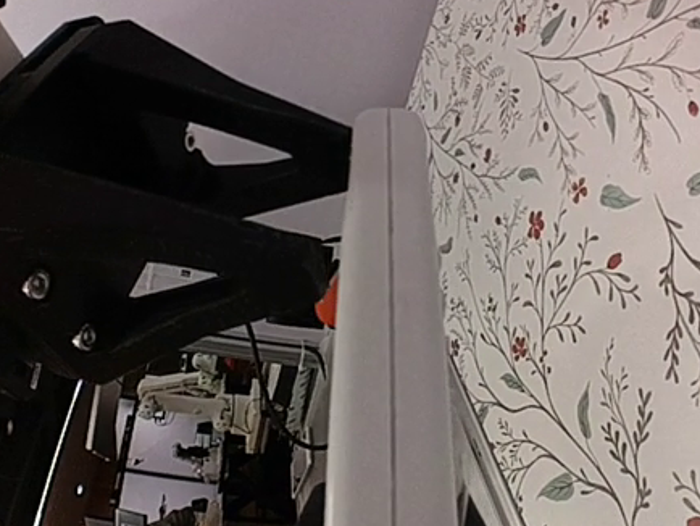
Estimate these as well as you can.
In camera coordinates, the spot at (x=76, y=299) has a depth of 12.3 centimeters.
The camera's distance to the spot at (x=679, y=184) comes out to 21.2 centimeters.
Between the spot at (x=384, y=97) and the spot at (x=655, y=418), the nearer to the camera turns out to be the spot at (x=655, y=418).
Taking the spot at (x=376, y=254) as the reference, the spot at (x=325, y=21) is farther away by 53.5 centimeters.
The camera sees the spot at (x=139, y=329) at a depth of 12.7 centimeters.
